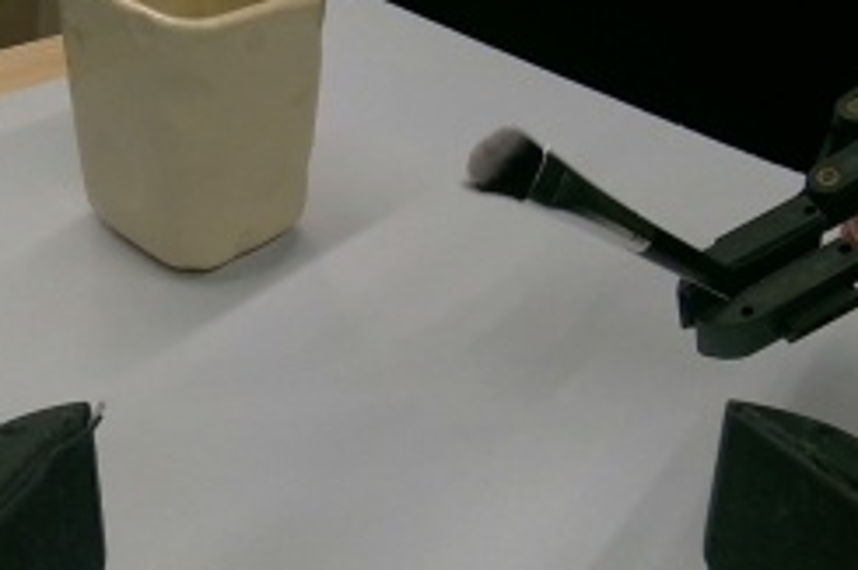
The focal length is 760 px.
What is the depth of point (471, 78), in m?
0.509
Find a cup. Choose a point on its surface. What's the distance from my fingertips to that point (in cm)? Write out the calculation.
Where the fingertips would meet: at (395, 442), depth ≈ 11.2 cm
Cup: at (194, 50), depth ≈ 25.1 cm
Ahead = object depth − fingertip depth = 25.1 − 11.2 = 13.9 cm
Right of the fingertips ≈ -5.3 cm
Down from the fingertips ≈ -12.2 cm
Straight-line distance = √(ahead² + right² + down²) = √(13.9² + (-5.3)² + (-12.2)²) = 19.2 cm
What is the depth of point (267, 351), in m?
0.299
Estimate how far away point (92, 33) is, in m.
0.270
